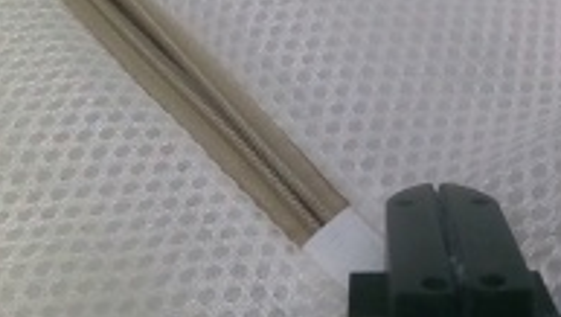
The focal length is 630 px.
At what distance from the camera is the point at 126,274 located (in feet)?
0.312

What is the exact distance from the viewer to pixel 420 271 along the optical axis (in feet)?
0.244

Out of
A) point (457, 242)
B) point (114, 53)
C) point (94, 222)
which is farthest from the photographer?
point (114, 53)

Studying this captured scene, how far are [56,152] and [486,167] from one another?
0.228 ft

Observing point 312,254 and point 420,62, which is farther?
point 420,62

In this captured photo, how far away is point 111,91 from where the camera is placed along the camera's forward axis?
11.8 centimetres

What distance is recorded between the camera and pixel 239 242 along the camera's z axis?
9.5 centimetres

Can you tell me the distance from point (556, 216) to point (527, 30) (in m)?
0.048

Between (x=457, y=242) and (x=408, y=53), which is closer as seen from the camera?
(x=457, y=242)

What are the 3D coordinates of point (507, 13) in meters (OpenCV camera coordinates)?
(0.046, -0.030, 0.126)

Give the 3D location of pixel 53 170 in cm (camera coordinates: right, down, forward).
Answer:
(-3.5, 0.2, 10.7)

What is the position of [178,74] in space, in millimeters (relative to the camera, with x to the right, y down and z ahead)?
(-19, -16, 127)

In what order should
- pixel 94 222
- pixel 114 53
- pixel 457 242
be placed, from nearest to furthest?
pixel 457 242 < pixel 94 222 < pixel 114 53

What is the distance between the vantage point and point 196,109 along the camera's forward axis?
11.8 centimetres

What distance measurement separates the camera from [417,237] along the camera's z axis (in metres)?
0.081

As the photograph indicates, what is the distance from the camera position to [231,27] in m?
0.133

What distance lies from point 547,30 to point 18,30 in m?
0.106

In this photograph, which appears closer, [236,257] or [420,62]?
[236,257]

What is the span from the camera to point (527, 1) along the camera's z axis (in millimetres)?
129

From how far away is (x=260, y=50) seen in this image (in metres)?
0.126

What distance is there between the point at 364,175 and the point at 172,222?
3.1 centimetres

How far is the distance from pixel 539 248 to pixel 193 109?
0.065m

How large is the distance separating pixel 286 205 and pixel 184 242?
0.016 meters
